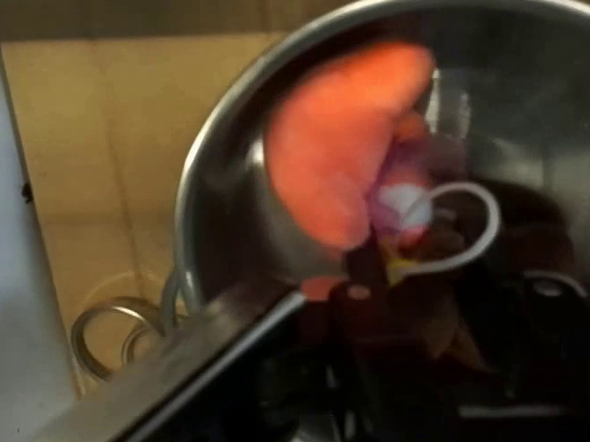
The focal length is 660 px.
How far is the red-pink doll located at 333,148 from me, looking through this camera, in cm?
15.5
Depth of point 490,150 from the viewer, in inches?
7.0
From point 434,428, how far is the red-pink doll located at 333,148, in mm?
84
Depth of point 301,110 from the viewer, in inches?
6.1
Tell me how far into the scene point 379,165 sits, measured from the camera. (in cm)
15.9
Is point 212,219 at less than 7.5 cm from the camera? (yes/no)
no
